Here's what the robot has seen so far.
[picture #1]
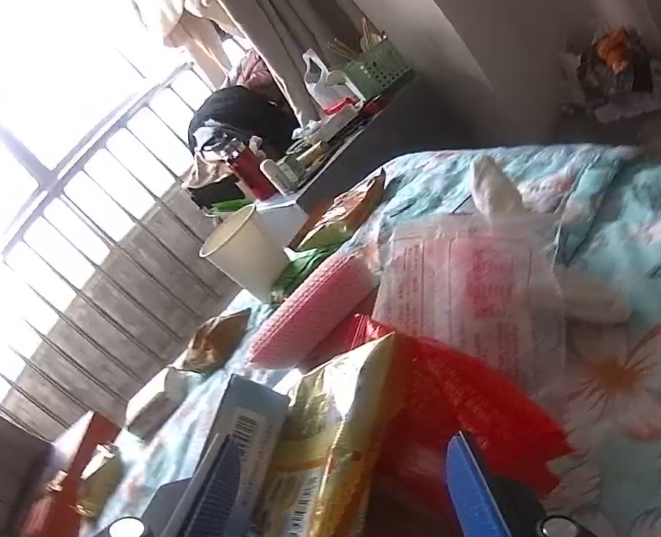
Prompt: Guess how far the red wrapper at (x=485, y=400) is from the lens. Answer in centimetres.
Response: around 14.8cm

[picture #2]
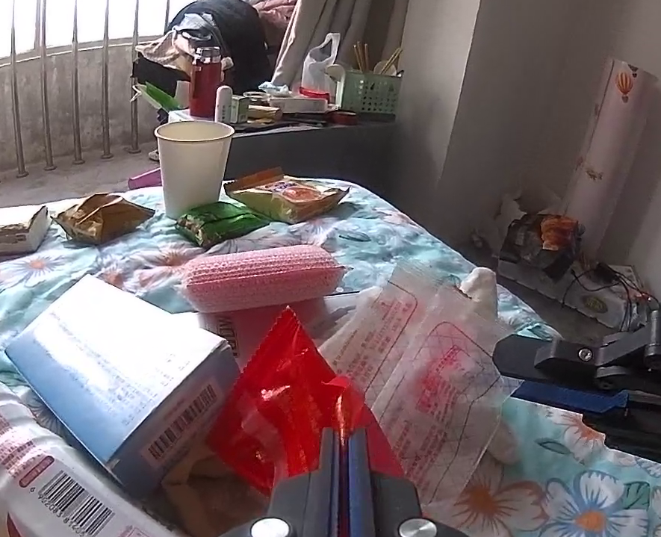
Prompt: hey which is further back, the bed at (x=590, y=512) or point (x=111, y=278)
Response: point (x=111, y=278)

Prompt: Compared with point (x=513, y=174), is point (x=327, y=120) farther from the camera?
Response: no

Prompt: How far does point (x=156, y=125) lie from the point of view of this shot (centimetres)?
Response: around 219.6cm

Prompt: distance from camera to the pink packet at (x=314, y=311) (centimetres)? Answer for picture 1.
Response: around 25.5cm

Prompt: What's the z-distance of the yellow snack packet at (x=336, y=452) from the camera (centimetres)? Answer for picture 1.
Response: around 14.8cm

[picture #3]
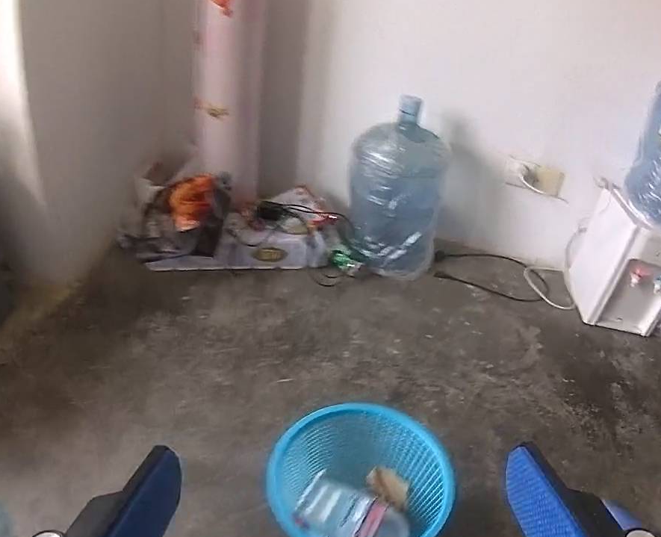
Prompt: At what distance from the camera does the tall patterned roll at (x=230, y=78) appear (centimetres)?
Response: around 113.3cm

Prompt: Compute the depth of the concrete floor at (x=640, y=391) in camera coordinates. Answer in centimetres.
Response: around 100.5cm

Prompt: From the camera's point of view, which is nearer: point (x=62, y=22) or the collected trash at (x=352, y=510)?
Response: the collected trash at (x=352, y=510)

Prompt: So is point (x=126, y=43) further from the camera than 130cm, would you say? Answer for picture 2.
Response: yes

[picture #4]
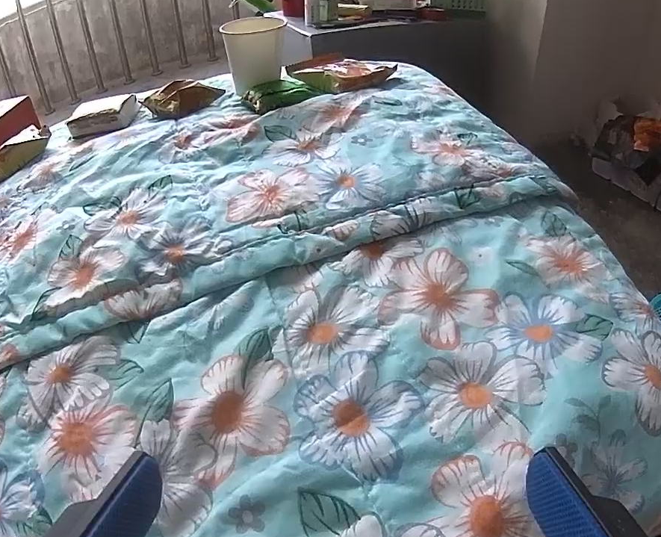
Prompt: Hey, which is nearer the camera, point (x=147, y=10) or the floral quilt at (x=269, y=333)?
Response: the floral quilt at (x=269, y=333)

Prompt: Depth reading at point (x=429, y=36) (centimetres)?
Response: around 113.2cm

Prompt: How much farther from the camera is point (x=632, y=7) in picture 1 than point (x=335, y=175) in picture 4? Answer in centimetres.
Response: 67.1cm

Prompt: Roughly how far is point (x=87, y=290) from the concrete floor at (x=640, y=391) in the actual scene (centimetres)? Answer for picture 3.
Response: around 154.0cm

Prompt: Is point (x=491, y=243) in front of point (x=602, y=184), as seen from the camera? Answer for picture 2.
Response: no

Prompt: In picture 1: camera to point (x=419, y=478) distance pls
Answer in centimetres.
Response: around 15.3cm

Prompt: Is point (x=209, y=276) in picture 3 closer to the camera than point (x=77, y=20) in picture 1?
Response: yes

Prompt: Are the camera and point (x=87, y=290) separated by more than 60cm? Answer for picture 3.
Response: yes

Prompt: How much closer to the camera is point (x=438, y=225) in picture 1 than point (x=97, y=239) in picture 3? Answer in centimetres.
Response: 102.6cm

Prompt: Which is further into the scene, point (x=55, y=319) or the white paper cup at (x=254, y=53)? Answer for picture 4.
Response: the white paper cup at (x=254, y=53)

